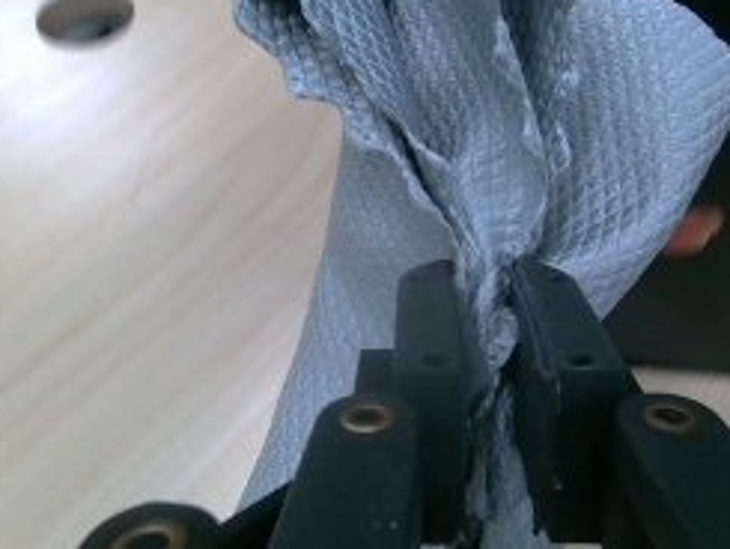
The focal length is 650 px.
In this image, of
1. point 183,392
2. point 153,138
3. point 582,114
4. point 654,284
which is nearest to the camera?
point 582,114

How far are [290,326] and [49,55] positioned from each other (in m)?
0.199

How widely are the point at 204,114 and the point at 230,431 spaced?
0.157 m

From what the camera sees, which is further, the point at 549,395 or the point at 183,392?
the point at 183,392

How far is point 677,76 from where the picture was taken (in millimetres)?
97

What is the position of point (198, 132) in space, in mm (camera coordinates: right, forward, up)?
(-78, 312, 67)

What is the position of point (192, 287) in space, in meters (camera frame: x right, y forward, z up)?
(-0.070, 0.270, -0.005)

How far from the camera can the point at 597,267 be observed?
0.103 metres

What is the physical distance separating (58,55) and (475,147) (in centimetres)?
30.4

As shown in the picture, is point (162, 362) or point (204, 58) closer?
point (162, 362)

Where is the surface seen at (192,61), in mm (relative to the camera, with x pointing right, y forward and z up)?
(-87, 336, 108)

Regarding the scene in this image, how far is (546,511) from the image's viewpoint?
0.077m

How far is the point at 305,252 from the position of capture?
27.9 cm

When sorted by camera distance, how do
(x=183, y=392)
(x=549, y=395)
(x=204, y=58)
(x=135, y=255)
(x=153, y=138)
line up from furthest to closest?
1. (x=204, y=58)
2. (x=153, y=138)
3. (x=135, y=255)
4. (x=183, y=392)
5. (x=549, y=395)

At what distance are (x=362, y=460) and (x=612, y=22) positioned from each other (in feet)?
0.251

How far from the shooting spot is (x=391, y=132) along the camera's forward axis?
0.334 ft

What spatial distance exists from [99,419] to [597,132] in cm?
20.9

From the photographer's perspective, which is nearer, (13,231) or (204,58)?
(13,231)

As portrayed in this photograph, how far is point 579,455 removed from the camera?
7.4cm

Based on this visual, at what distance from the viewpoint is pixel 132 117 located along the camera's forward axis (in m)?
0.317

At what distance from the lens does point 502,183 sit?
10.2 centimetres

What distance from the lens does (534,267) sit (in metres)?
0.096

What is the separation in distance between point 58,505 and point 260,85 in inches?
8.12
